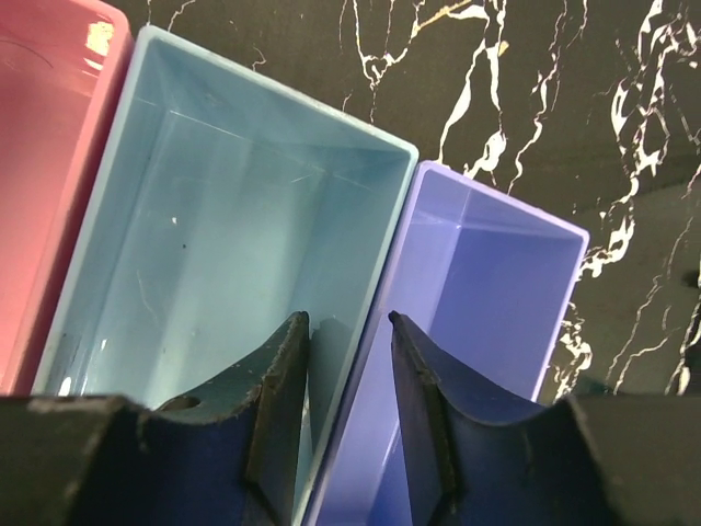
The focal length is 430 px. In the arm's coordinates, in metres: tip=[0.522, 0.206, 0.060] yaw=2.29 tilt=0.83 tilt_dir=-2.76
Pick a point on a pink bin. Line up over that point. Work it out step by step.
Pink bin: pixel (64, 48)
Going straight down, the gripper lands at: (349, 323)
Gap right in the image ≈ -0.087 m
Gap up in the image ≈ 0.091 m
Image right, in the arm's axes = (cos(yaw), sin(yaw)) = (cos(2.29), sin(2.29)) = (-0.659, 0.752)
Image up, in the arm's axes = (-sin(yaw), cos(yaw)) = (-0.752, -0.659)
Move = gap right × image right + gap up × image up = -0.087 × (-0.659, 0.752) + 0.091 × (-0.752, -0.659) = (-0.011, -0.125) m
New position = tip + move = (0.522, 0.206) + (-0.011, -0.125) = (0.511, 0.081) m
Distance to move = √((-0.011)² + (-0.125)²) = 0.125 m
Lined up before the move (within 0.02 m)? 0.125 ≥ 0.02, so no
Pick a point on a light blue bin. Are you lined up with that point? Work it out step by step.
Light blue bin: pixel (244, 207)
Going straight down, the gripper lands at: (349, 323)
Gap right in the image ≈ -0.030 m
Gap up in the image ≈ 0.041 m
Image right, in the arm's axes = (cos(yaw), sin(yaw)) = (cos(2.29), sin(2.29)) = (-0.659, 0.752)
Image up, in the arm's axes = (-sin(yaw), cos(yaw)) = (-0.752, -0.659)
Move = gap right × image right + gap up × image up = -0.030 × (-0.659, 0.752) + 0.041 × (-0.752, -0.659) = (-0.011, -0.050) m
New position = tip + move = (0.522, 0.206) + (-0.011, -0.050) = (0.511, 0.156) m
Distance to move = √((-0.011)² + (-0.050)²) = 0.051 m
Lined up (within 0.02 m)? 0.051 ≥ 0.02, so no
